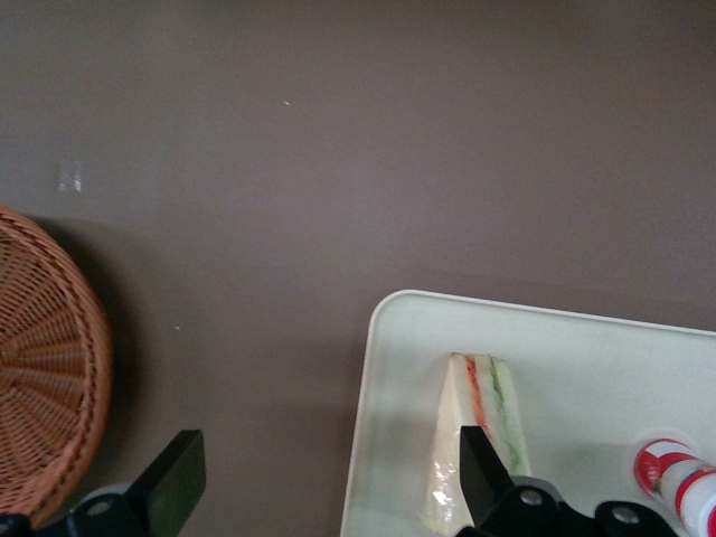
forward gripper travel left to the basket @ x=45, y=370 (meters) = 0.212
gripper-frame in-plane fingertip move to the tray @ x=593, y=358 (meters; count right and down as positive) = (0.203, 0.047)
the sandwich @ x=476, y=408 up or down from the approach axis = down
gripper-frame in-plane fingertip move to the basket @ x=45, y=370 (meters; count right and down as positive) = (-0.267, 0.068)
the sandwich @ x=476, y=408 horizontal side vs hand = right
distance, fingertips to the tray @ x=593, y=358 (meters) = 0.278
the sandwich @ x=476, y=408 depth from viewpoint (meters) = 0.320
